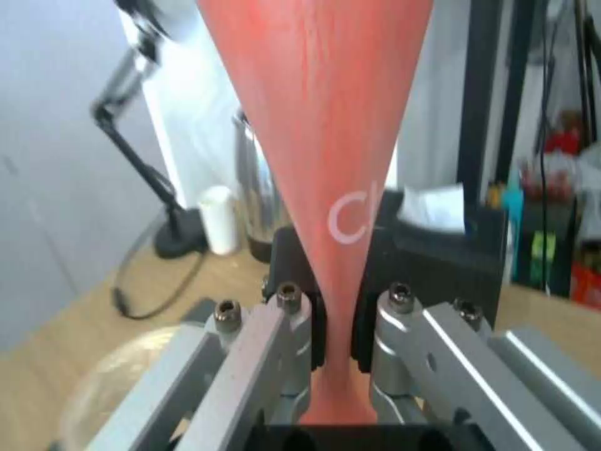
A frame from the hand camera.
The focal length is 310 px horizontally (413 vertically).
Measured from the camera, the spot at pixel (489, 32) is 453mm away.
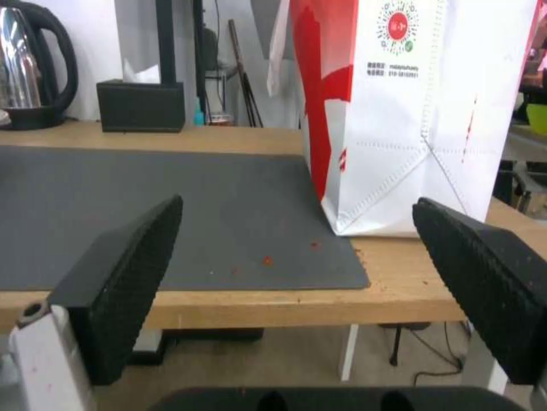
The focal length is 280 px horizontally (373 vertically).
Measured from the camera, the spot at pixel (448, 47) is 293mm away.
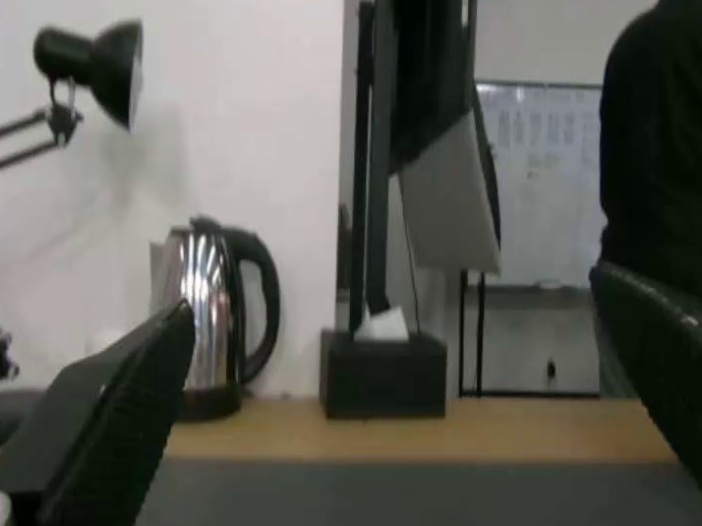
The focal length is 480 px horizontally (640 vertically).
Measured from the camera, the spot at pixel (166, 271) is 712mm away.
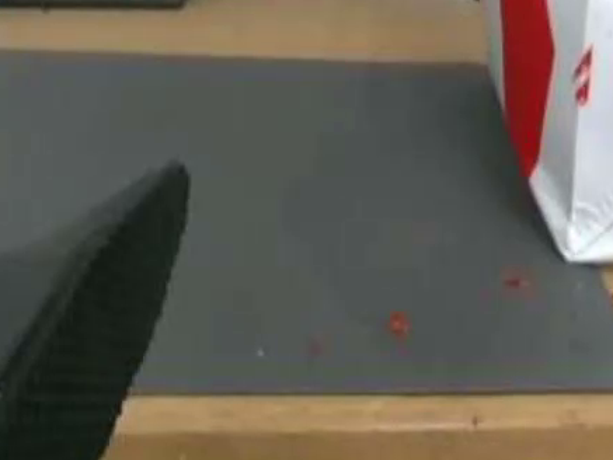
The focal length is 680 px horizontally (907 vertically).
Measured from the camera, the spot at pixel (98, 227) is 101mm away.
